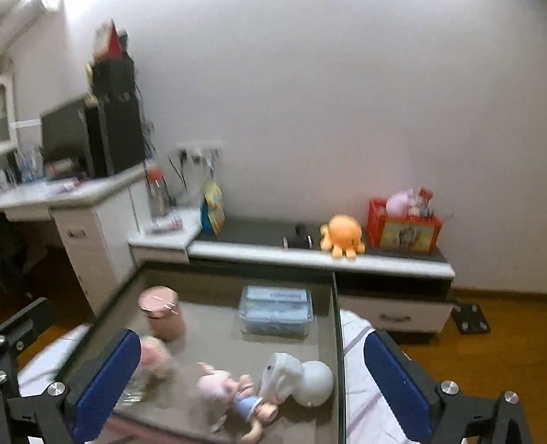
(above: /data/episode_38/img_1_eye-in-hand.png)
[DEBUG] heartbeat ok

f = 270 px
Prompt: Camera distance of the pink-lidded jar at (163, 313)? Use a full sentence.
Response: Judging by eye, the pink-lidded jar at (163, 313) is 27.2 centimetres from the camera.

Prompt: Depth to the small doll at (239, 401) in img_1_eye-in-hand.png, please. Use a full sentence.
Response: The estimated depth of the small doll at (239, 401) in img_1_eye-in-hand.png from the camera is 18.6 centimetres.

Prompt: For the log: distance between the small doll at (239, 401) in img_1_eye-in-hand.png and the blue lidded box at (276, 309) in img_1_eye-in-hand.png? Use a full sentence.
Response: The distance from the small doll at (239, 401) in img_1_eye-in-hand.png to the blue lidded box at (276, 309) in img_1_eye-in-hand.png is 13.7 centimetres.

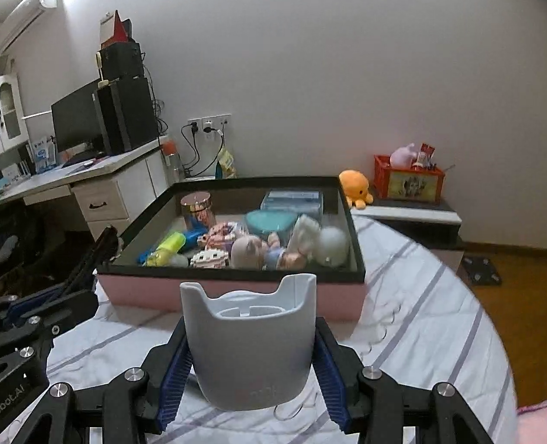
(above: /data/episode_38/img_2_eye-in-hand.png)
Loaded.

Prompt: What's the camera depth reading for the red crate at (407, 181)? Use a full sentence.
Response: Along the camera's viewing axis, the red crate at (407, 181) is 109.0 centimetres out.

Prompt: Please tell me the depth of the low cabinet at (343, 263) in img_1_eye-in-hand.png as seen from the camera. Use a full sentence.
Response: The z-distance from the camera to the low cabinet at (343, 263) in img_1_eye-in-hand.png is 99.2 centimetres.

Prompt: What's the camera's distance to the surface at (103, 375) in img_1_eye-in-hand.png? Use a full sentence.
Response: Looking through the camera, the surface at (103, 375) in img_1_eye-in-hand.png is about 6.3 centimetres away.

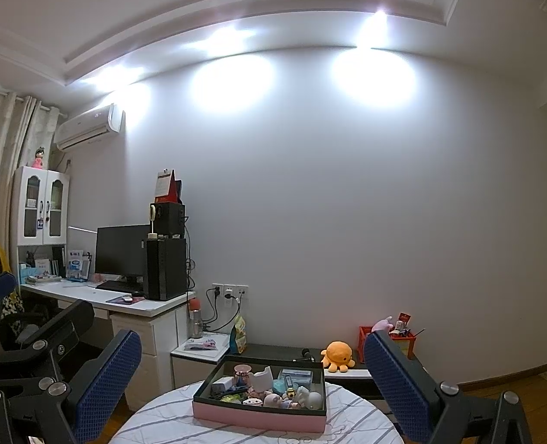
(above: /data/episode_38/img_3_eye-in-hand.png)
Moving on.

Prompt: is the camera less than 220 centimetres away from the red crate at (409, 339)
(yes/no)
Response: yes

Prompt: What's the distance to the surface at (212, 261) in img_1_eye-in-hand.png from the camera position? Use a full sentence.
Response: The estimated depth of the surface at (212, 261) in img_1_eye-in-hand.png from the camera is 106.2 centimetres.

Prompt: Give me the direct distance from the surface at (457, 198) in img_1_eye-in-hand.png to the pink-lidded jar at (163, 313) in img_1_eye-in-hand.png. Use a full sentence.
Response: A string stretched from the surface at (457, 198) in img_1_eye-in-hand.png to the pink-lidded jar at (163, 313) in img_1_eye-in-hand.png would measure 142.7 centimetres.

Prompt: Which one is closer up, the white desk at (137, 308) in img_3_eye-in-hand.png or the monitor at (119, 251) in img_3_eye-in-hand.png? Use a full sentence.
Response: Out of the white desk at (137, 308) in img_3_eye-in-hand.png and the monitor at (119, 251) in img_3_eye-in-hand.png, closest to the camera is the white desk.

